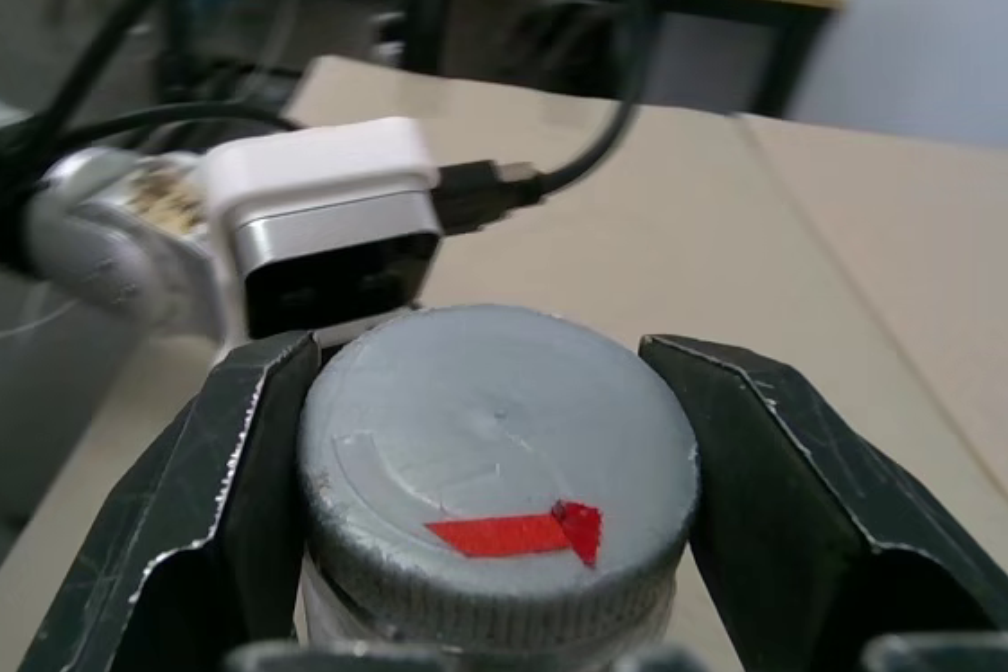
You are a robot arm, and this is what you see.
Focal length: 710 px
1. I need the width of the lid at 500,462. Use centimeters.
4.2 centimeters
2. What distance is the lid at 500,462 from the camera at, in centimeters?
7.6 centimeters
